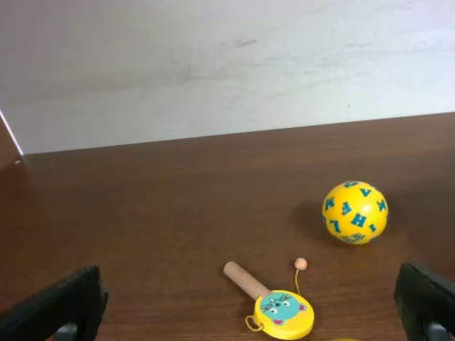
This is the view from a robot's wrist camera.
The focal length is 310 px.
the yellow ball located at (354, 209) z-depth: 29.8 cm
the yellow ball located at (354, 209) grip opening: 6.4 cm
